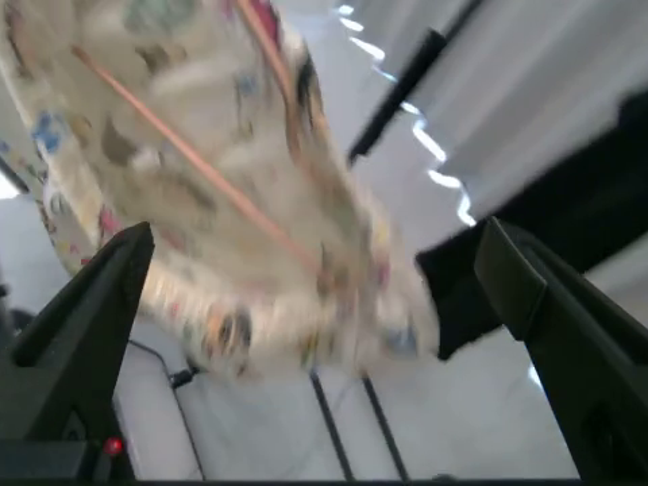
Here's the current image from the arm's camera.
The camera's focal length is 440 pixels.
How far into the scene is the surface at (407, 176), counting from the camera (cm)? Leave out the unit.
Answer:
162
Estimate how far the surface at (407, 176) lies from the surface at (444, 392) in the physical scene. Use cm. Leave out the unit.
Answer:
75
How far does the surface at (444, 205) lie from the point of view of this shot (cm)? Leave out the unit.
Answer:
161
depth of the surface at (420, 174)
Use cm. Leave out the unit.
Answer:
164
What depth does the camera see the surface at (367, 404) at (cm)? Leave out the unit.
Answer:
119
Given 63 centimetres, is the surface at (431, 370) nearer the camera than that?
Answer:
Nope
